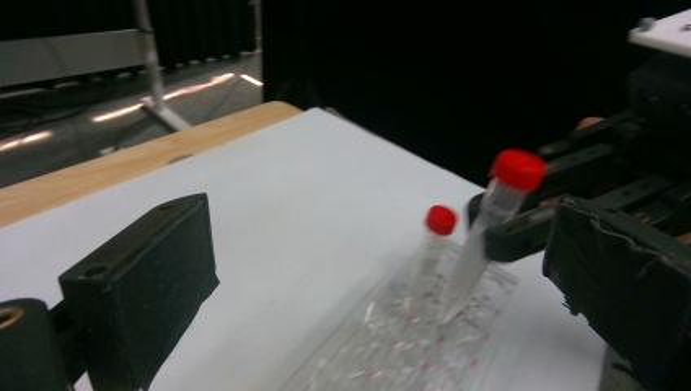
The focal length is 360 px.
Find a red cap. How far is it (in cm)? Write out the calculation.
Position in the image: (519, 166)
Edge pixels: (496, 159), (541, 178)
Apparent span = sqrt((541 - 496)^2 + (178 - 159)^2) = 49 px
Physical span: about 2.1 cm
Distance = focal length * physical span / apparent span = 360 * 2.1 / 49 = 15.4 cm
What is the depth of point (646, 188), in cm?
17.1
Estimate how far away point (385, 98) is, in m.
1.233
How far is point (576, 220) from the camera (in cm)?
7.5
